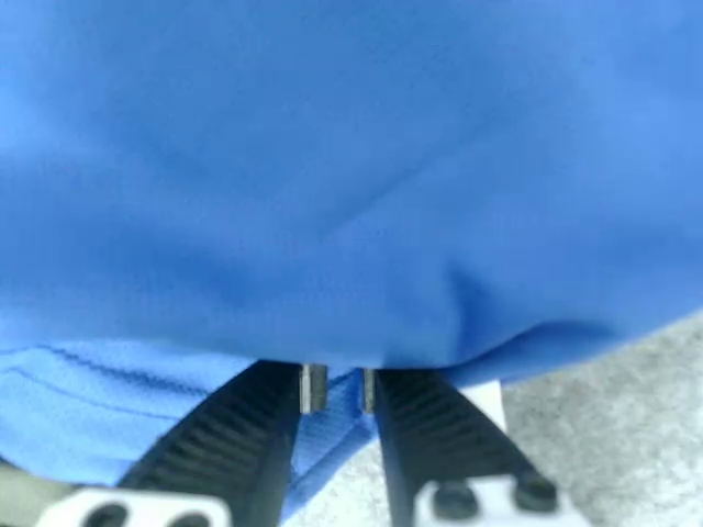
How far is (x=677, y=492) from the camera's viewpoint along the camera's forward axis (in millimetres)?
154

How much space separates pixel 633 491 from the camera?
0.152m

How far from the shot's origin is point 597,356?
120 mm

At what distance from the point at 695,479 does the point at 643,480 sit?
17 mm

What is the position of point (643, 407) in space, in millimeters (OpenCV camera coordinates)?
(79, 38, 134)

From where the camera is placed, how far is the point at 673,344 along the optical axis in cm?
12.2

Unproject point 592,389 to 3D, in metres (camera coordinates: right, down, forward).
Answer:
(0.063, 0.032, 0.130)

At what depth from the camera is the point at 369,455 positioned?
141mm

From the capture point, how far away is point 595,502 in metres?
0.154

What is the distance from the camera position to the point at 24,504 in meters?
0.135

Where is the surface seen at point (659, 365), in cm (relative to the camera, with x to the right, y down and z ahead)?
(7.8, 2.5, 12.6)

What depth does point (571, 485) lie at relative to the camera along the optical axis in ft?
0.487

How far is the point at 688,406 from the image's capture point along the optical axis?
13.4 cm
